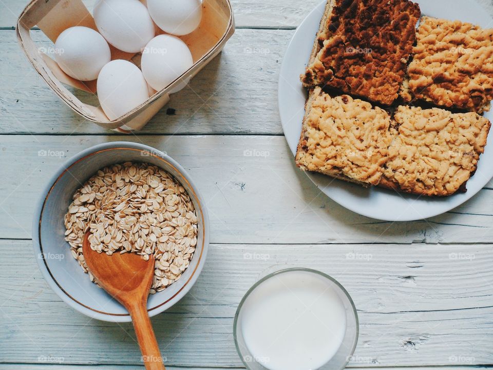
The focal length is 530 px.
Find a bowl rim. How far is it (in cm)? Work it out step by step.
Pixel: (45, 197)
Edges: (62, 300), (172, 158)
Span in pixels = sqrt((172 - 62)**2 + (300 - 158)**2) = 180 px
Real span ~ 14.6 cm
Distance = focal length * real span / span in pixels = 530 * 14.6 / 180 = 43.0 cm
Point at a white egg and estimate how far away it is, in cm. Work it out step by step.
Pixel: (120, 88)
Edges: (115, 118), (126, 60)
Span in pixels = sqrt((126 - 115)**2 + (118 - 60)**2) = 59 px
Real span ~ 5.0 cm
Distance = focal length * real span / span in pixels = 530 * 5.0 / 59 = 44.9 cm
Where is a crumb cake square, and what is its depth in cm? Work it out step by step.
Pixel: (434, 150)
Edges: (383, 173), (490, 124)
Span in pixels = sqrt((490 - 383)**2 + (173 - 124)**2) = 118 px
Real span ~ 10.4 cm
Distance = focal length * real span / span in pixels = 530 * 10.4 / 118 = 46.7 cm
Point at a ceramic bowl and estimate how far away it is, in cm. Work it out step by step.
Pixel: (60, 248)
Edges: (91, 316), (118, 142)
Span in pixels = sqrt((118 - 91)**2 + (316 - 142)**2) = 176 px
Real span ~ 14.6 cm
Distance = focal length * real span / span in pixels = 530 * 14.6 / 176 = 44.0 cm
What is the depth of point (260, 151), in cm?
49.9
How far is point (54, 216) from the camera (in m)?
0.44
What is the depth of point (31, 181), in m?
0.50
